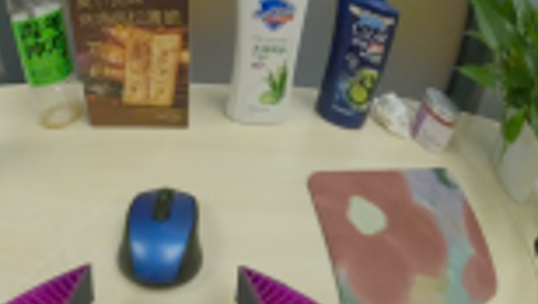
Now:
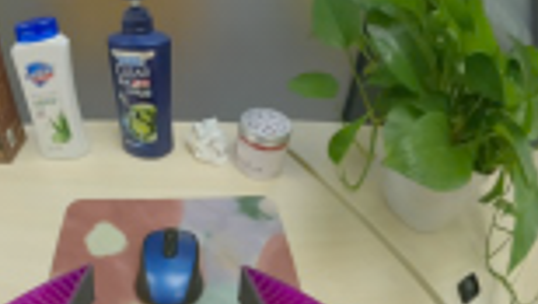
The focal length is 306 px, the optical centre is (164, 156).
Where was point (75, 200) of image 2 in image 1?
[312, 173]
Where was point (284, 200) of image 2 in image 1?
[455, 173]
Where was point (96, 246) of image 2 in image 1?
[362, 223]
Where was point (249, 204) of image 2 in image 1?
[441, 175]
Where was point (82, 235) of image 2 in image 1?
[342, 213]
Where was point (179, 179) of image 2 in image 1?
[387, 151]
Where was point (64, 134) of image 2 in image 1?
[277, 93]
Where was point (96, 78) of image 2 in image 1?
hidden
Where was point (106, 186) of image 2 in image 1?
[330, 157]
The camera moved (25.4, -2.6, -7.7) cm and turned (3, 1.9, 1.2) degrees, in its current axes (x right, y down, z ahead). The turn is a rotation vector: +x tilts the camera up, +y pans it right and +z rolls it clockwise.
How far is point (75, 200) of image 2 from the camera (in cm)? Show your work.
In image 1: (312, 173)
Lens distortion: too large to triangulate
Estimated depth ≈ 37.1 cm
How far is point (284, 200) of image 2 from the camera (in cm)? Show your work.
In image 1: (455, 173)
Lens distortion: too large to triangulate
Estimated depth ≈ 36.3 cm
